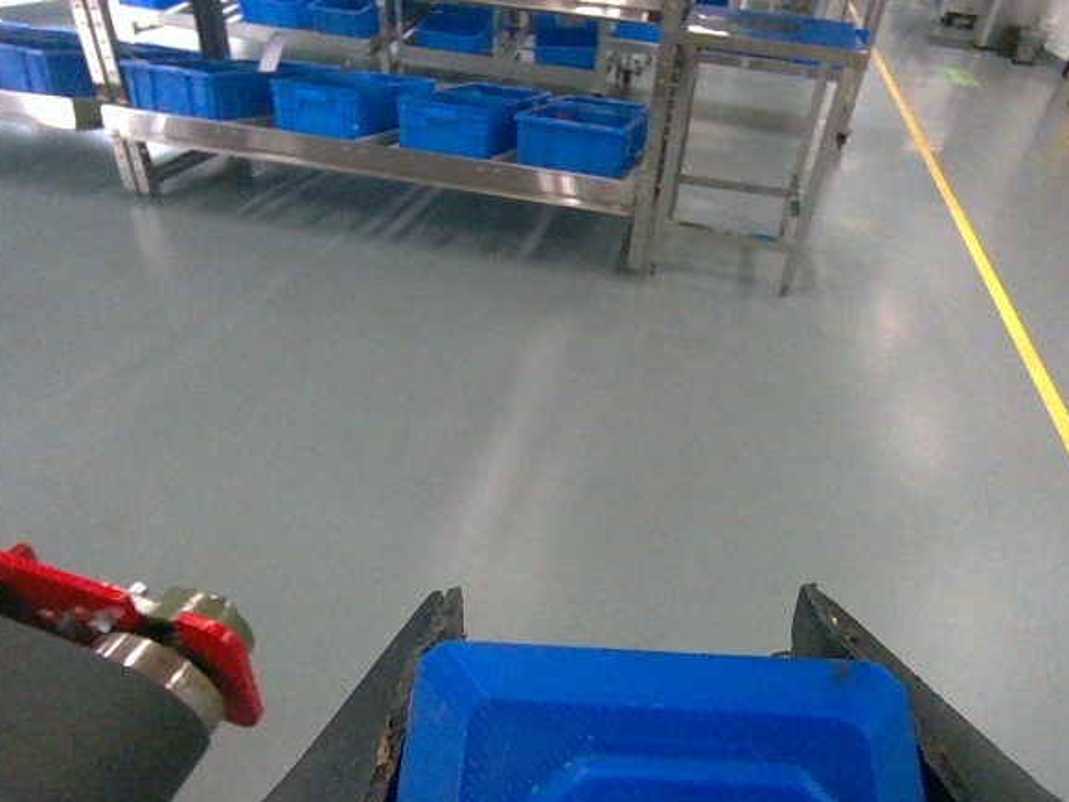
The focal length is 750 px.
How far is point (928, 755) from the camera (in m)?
0.066
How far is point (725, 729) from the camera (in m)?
0.064
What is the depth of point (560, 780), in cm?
6.1
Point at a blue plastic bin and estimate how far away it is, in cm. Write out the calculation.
Position in the image: (589, 137)
Edge pixels: (520, 127), (642, 142)
Size in the image = sqrt((642 - 520)^2 + (142 - 127)^2) = 123 px
Physical size: about 41.1 cm
Distance from the camera = focal length * physical size / size in the image = 750 * 41.1 / 123 = 250.6 cm
